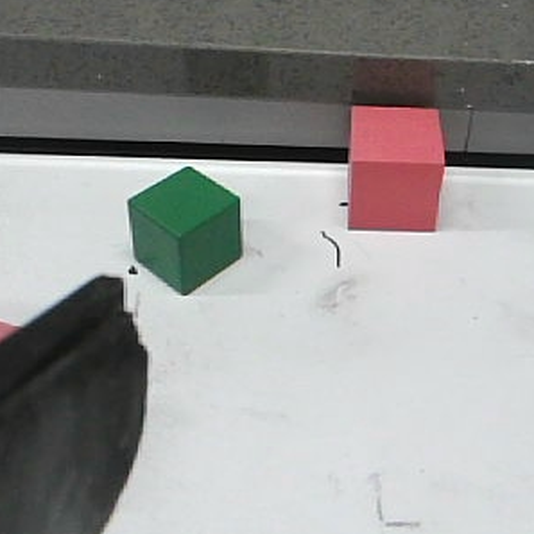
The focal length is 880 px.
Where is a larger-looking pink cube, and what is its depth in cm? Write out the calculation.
Location: (398, 142)
Opposite edges: (396, 108), (396, 230)
Size in pixels = 230 - 108 = 122 px
Physical size ≈ 8.1 cm
Distance = focal length · physical size / size in pixels = 880 · 8.1 / 122 = 58.4 cm
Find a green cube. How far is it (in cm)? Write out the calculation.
Location: (183, 219)
Opposite edges: (138, 260), (233, 194)
Size in pixels = √((233 - 138)² + (260 - 194)²) = 116 px
Physical size ≈ 7.3 cm
Distance = focal length · physical size / size in pixels = 880 · 7.3 / 116 = 55.4 cm
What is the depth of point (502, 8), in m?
0.645
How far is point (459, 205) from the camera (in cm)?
60.9
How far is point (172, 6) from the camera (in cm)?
60.8
